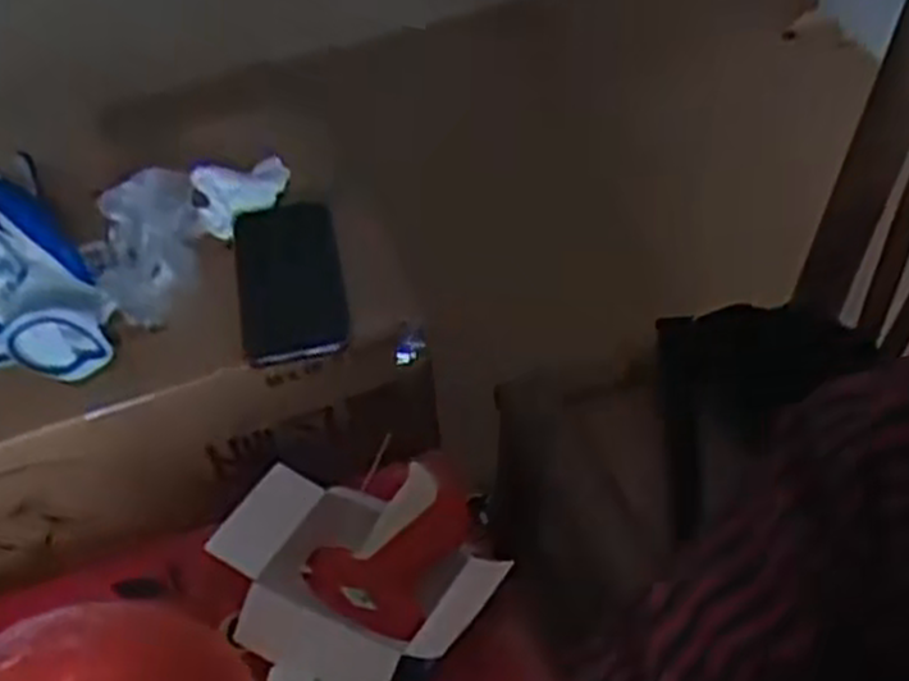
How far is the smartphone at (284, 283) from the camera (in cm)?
86.3
